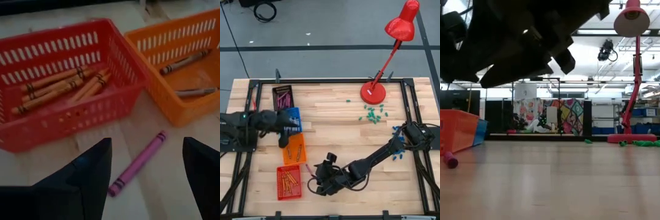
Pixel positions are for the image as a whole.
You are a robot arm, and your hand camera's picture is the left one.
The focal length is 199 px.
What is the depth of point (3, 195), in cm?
3.5
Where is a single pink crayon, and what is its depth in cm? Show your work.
Location: (136, 163)
Endpoints: (109, 195), (165, 133)
Apparent size = sqrt((165 - 109)^2 + (195 - 133)^2) = 84 px
Actual size: about 8.0 cm
Depth = focal length * actual size / apparent size = 199 * 8.0 / 84 = 19.0 cm
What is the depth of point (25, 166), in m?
0.181
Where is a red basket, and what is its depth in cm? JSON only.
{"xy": [48, 91], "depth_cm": 22.4}
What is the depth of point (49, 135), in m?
0.186
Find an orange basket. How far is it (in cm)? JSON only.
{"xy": [209, 61], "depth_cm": 27.5}
